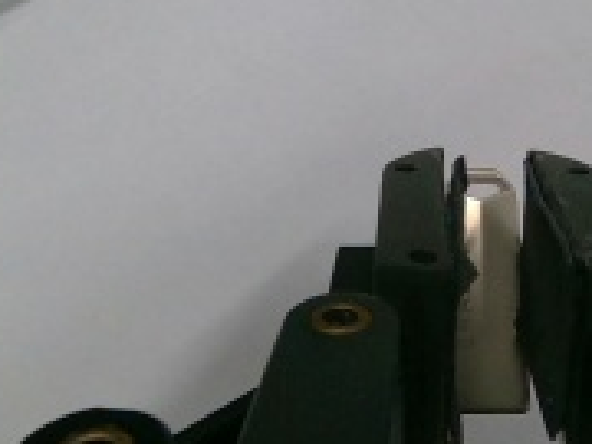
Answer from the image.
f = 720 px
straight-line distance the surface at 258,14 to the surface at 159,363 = 8.6 centimeters
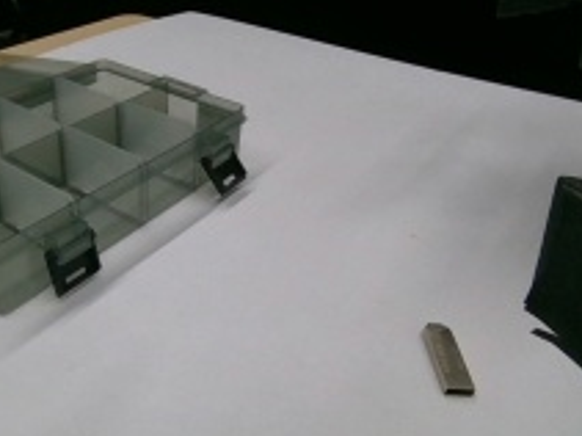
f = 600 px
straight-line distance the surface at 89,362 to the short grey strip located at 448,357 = 15.4 centimeters
